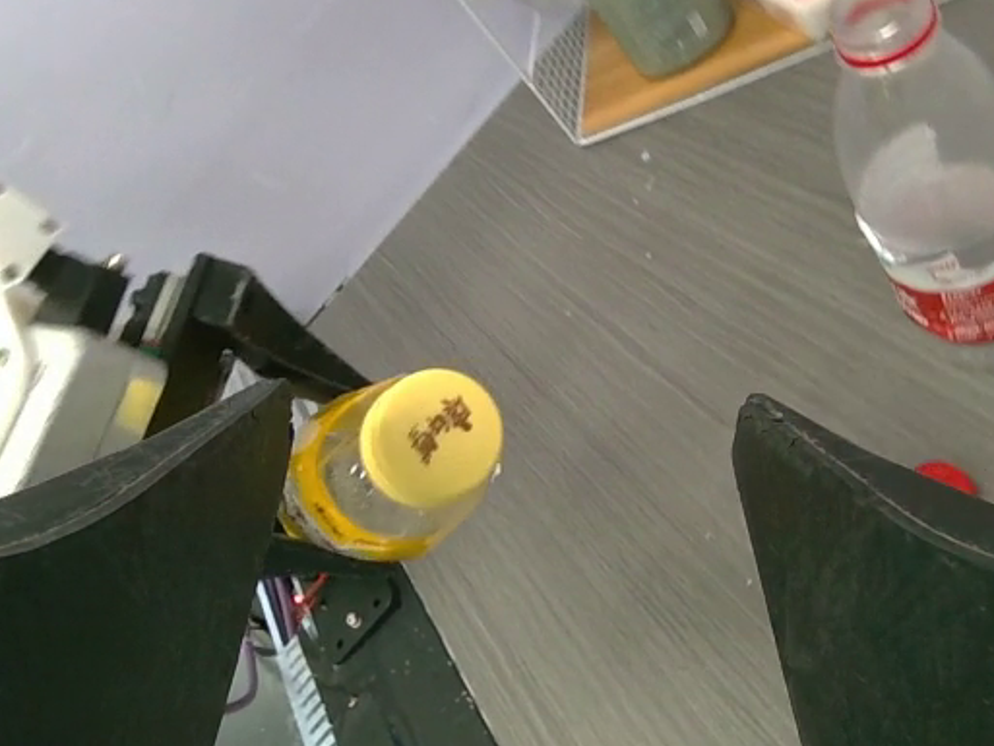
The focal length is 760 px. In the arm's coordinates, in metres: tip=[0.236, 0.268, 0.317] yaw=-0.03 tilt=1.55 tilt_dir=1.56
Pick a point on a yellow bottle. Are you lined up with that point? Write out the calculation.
Yellow bottle: pixel (396, 462)
Going straight down, the gripper lands at: (879, 689)
Offset right in the image: about -0.031 m
Offset up in the image: about -0.002 m
Image right, in the arm's axes = (cos(yaw), sin(yaw)) = (cos(-0.03), sin(-0.03)) = (1.000, -0.030)
Image up, in the arm's axes = (-sin(yaw), cos(yaw)) = (0.030, 1.000)
Move = offset right * image right + offset up * image up = -0.031 * (1.000, -0.030) + (-0.002) * (0.030, 1.000) = (-0.031, -0.001) m
Target = tip + move = (0.236, 0.268) + (-0.031, -0.001) = (0.205, 0.267) m
Distance to move = sqrt((-0.031)^2 + (-0.001)^2) = 0.031 m
Lined up (within 0.02 m)? 0.031 >= 0.02, so no
